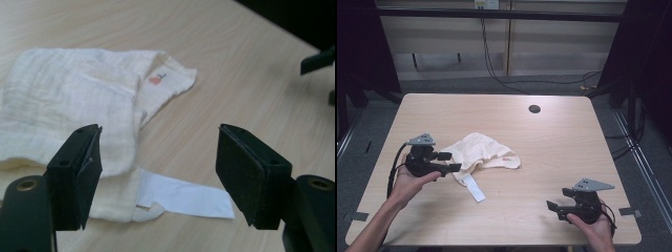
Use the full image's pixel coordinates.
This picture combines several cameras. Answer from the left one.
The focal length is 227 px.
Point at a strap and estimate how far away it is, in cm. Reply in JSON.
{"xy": [182, 194], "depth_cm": 19.8}
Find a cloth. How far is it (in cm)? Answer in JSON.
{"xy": [67, 110], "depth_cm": 19.1}
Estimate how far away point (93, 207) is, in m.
0.173
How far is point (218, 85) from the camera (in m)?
0.307
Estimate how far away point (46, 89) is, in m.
0.197
